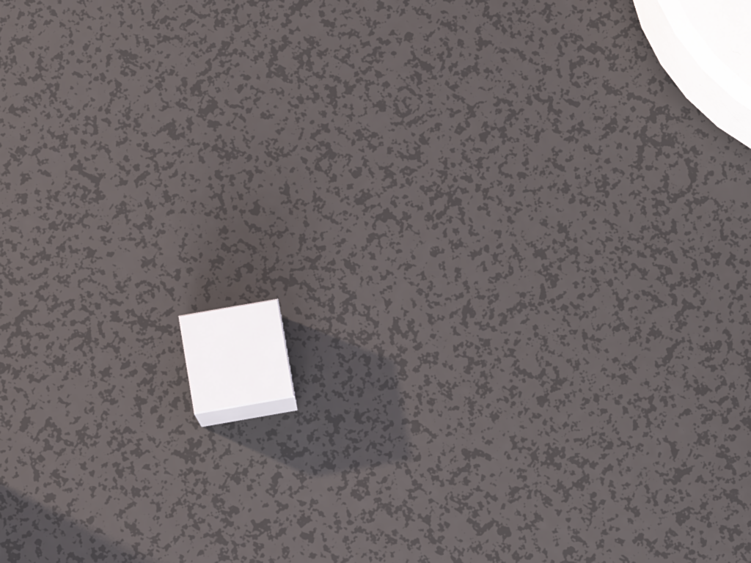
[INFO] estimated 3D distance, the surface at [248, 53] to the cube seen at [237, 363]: 9.9cm
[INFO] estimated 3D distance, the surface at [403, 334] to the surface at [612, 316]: 6.0cm
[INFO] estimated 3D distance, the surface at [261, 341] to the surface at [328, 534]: 5.9cm
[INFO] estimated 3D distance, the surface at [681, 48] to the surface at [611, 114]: 3.4cm
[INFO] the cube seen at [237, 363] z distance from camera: 54.0cm
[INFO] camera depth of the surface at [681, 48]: 55.8cm
